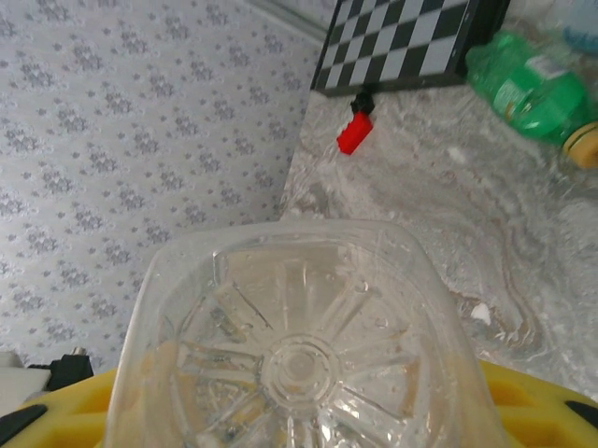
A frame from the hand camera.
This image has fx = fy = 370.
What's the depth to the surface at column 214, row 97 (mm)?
~761 mm.
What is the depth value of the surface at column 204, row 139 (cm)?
~76.8 cm.
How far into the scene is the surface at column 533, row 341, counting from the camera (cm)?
~30.6 cm.
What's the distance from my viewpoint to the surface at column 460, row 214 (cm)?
~39.7 cm.
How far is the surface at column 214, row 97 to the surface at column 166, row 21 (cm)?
~16.0 cm.
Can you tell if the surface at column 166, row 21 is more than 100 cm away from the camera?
No.
